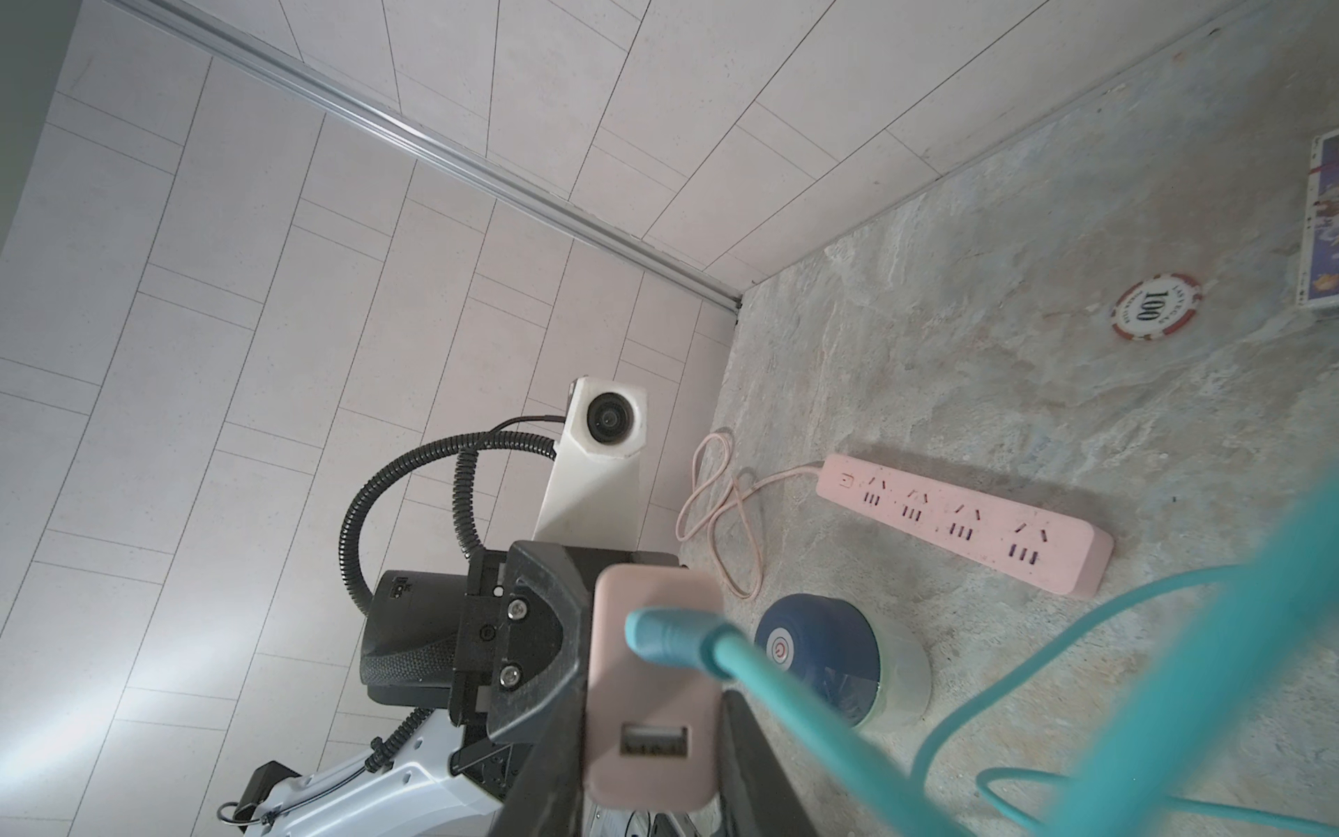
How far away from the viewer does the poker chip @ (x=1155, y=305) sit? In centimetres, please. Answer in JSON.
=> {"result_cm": 29.5}
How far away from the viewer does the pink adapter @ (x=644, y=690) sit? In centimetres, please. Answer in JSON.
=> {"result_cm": 8.5}
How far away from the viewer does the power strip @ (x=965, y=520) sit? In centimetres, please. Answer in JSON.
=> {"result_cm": 34.0}
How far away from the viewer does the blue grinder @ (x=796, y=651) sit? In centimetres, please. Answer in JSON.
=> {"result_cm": 33.7}
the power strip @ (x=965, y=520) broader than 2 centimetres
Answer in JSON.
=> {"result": true}
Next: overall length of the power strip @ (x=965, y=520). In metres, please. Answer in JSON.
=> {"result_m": 0.237}
